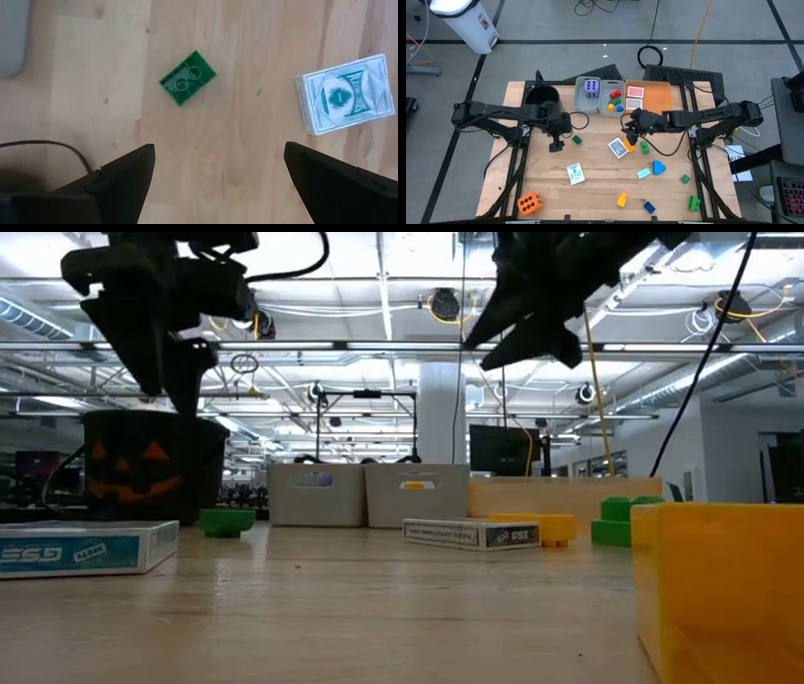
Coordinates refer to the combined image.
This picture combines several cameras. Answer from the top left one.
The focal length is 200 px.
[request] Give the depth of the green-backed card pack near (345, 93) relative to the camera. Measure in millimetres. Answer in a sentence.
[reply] The camera is separated from the green-backed card pack near (345, 93) by 207 millimetres.
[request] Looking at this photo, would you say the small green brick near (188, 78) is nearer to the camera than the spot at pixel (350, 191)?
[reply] no
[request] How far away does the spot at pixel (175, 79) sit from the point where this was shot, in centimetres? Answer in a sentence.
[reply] Seen from the camera, the spot at pixel (175, 79) lies at a depth of 19.2 centimetres.
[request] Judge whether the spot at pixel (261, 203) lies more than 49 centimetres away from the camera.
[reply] no
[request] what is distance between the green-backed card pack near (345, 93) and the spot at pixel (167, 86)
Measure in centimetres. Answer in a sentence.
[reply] A string stretched from the green-backed card pack near (345, 93) to the spot at pixel (167, 86) would measure 18.2 centimetres.
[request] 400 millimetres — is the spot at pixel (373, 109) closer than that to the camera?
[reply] yes
